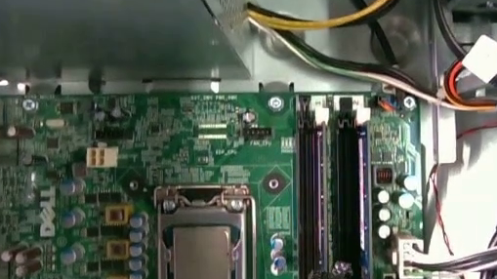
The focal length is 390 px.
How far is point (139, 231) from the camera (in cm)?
19.9
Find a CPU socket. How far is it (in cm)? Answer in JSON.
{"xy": [203, 259], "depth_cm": 20.0}
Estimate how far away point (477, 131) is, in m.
0.228
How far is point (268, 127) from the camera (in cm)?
20.7
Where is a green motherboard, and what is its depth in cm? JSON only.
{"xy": [111, 191], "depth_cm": 20.6}
